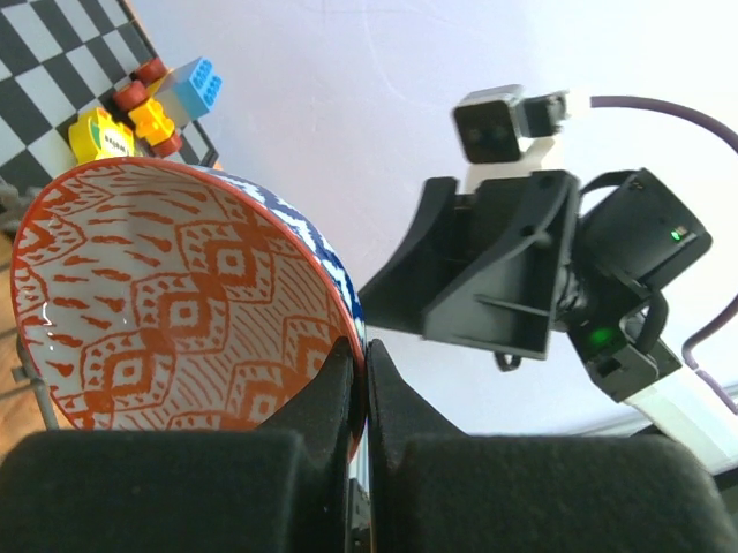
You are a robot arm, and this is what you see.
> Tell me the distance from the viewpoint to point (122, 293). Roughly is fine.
The estimated depth of point (122, 293) from the camera is 16 cm.
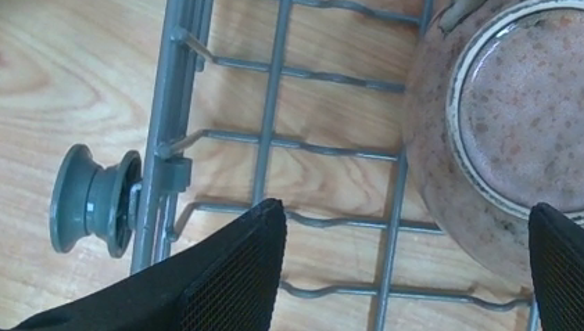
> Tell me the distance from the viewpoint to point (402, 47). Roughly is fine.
The estimated depth of point (402, 47) from the camera is 25 cm.
